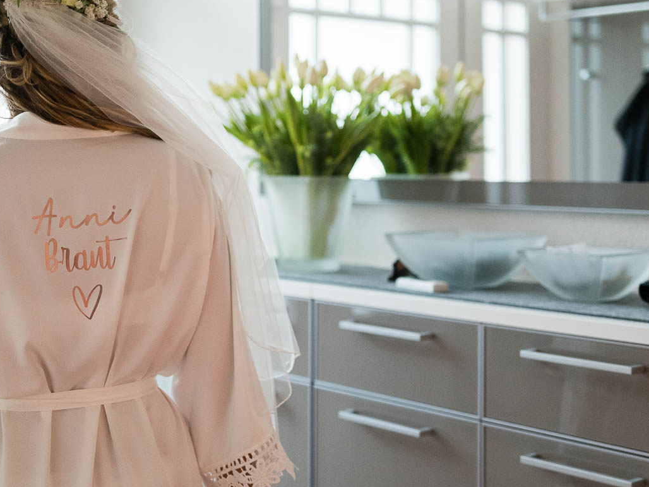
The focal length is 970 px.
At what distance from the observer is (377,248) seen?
101 inches

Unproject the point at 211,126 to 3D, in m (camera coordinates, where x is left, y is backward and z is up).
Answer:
(0.18, -1.56, 0.19)

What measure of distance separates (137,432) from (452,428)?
0.73 metres

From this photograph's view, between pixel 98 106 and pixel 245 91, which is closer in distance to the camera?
pixel 98 106

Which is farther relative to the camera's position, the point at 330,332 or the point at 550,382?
the point at 330,332

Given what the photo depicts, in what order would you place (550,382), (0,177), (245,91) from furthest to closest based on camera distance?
(245,91) → (550,382) → (0,177)

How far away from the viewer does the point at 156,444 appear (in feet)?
4.60

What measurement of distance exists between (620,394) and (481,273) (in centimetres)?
49

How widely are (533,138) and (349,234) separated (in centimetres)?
62

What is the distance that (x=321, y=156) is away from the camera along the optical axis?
238 cm

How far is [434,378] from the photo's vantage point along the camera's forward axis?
192 centimetres

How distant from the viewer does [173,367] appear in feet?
4.85

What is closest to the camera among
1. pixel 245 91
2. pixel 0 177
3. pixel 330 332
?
pixel 0 177

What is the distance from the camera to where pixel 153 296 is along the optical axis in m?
1.36

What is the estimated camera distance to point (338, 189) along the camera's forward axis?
241 cm

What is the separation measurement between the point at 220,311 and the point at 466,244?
747mm

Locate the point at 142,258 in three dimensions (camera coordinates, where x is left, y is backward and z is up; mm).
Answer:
(256, -1346, -20)

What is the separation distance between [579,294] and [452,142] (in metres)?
0.61

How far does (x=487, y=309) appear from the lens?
1.82 metres

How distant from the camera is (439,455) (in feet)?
6.27

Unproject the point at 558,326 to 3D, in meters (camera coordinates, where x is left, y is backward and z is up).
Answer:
(-0.41, -1.71, -0.15)

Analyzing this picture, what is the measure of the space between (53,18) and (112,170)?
0.22 m

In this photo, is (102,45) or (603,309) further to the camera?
(603,309)
